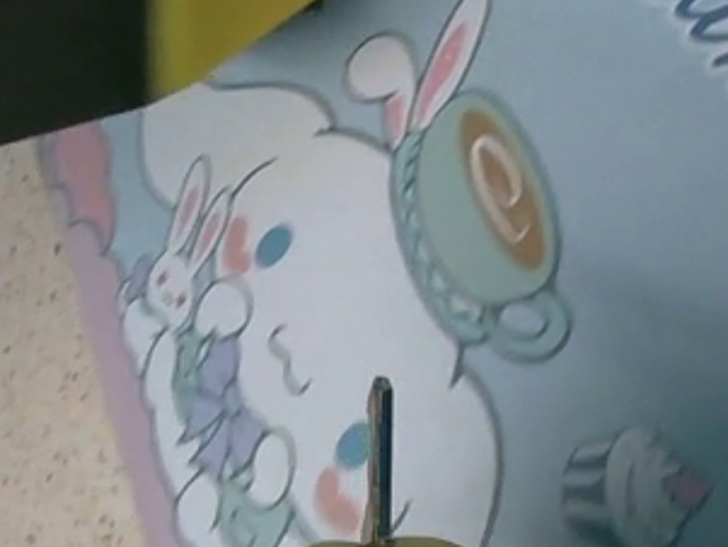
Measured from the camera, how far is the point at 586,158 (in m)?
0.11

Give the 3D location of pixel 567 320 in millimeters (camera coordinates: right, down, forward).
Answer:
(24, 6, 113)

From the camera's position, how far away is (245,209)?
151mm

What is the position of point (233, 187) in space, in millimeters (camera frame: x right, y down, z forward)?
(-21, -14, 154)

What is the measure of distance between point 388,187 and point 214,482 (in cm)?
5.3

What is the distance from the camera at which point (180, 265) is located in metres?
0.16

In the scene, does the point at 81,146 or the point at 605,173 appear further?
the point at 81,146

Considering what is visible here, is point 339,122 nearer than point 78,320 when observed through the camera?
Yes

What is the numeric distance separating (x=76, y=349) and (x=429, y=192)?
202 millimetres

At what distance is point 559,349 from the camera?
11.3 centimetres

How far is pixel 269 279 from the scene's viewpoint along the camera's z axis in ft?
0.48

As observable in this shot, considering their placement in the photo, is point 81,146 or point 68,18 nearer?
point 68,18

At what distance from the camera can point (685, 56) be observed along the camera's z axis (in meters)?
0.11

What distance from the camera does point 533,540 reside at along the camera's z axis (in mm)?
111

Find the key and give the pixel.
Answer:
(380,458)

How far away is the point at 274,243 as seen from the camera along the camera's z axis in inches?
5.74

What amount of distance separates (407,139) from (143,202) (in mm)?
59

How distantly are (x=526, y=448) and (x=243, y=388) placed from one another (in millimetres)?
49
